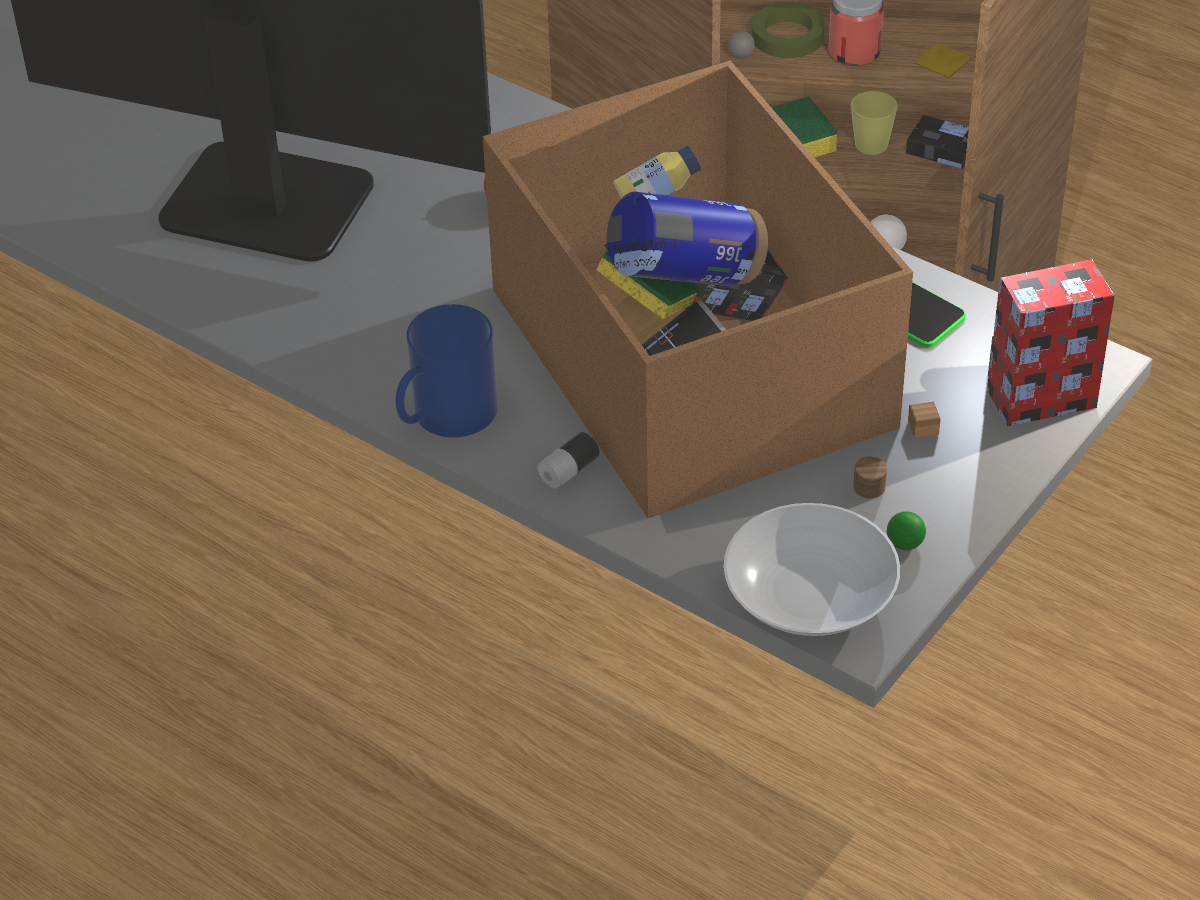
distance the cylinder seen at (870, 477) to the ball seen at (906, 530) (meters)	0.09
the box seen at (1049, 342) depth (meters)	2.67
estimated depth of the surface at (464, 406) (meters)	2.72
the ball seen at (906, 530) distance from lens (meters)	2.59
camera depth of the surface at (713, 728) (meters)	3.50
